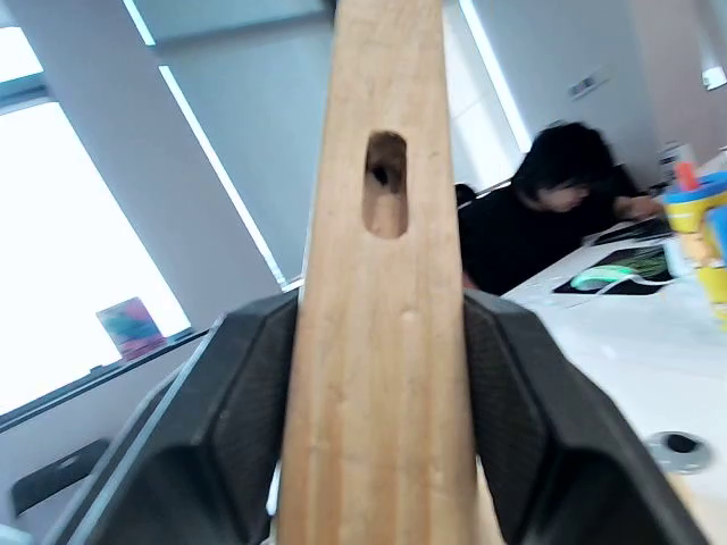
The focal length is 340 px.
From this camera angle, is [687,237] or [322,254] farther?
[687,237]

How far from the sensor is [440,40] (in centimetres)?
10.2

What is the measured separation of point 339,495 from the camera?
0.067 meters

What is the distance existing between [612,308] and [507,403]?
0.763 meters

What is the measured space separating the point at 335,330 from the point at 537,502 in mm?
47

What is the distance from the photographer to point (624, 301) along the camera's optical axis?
26.95 inches

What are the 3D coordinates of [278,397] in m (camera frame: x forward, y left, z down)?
(0.072, 0.019, 0.023)

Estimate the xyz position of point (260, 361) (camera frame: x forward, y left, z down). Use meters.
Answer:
(0.064, 0.020, 0.013)

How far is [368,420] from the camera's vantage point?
0.231 feet

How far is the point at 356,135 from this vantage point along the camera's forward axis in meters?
0.091

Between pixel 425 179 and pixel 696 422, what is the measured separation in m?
0.462

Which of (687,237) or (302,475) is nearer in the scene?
(302,475)

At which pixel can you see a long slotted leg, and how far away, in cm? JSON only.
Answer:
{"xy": [384, 342], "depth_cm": 7.5}

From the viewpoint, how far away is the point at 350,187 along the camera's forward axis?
0.285 feet

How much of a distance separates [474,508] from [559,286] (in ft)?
3.129

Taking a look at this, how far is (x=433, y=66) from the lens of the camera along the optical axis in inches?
3.89

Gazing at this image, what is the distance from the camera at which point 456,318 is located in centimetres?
7.8

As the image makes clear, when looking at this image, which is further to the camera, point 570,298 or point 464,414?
point 570,298
